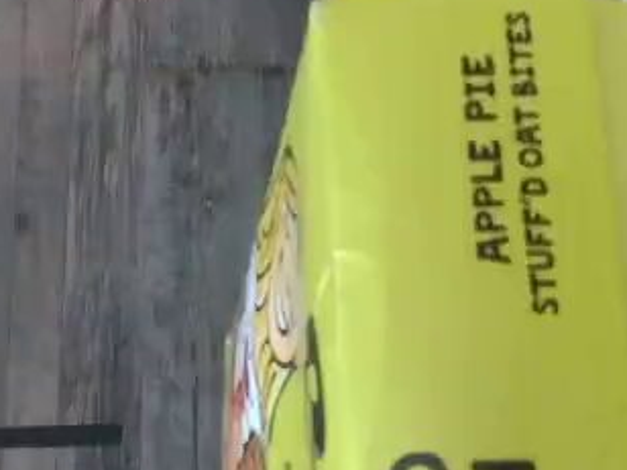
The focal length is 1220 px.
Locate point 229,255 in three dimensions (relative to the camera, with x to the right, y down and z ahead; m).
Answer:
(-0.076, 0.018, 1.113)

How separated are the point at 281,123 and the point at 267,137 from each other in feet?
0.066

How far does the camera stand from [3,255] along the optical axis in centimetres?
109.4

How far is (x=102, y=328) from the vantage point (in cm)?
108.0

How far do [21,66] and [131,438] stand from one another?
37.4 centimetres

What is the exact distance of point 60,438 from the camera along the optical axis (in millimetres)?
1043

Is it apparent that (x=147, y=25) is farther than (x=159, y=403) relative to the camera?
Yes

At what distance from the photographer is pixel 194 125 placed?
1.153 m

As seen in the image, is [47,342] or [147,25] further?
[147,25]

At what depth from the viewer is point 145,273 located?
43.31 inches

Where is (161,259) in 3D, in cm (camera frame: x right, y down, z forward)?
(-13.7, 2.2, 110.6)

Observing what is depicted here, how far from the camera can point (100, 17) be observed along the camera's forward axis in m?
1.183

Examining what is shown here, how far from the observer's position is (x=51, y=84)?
1155 mm

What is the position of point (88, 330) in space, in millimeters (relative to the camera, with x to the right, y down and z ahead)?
(-200, 85, 1078)

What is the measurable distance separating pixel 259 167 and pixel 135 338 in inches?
7.86

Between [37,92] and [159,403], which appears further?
[37,92]

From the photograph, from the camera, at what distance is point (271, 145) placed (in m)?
1.153

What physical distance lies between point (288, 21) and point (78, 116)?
0.729 feet

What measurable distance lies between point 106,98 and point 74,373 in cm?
26.7

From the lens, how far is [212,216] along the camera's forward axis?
112.4cm
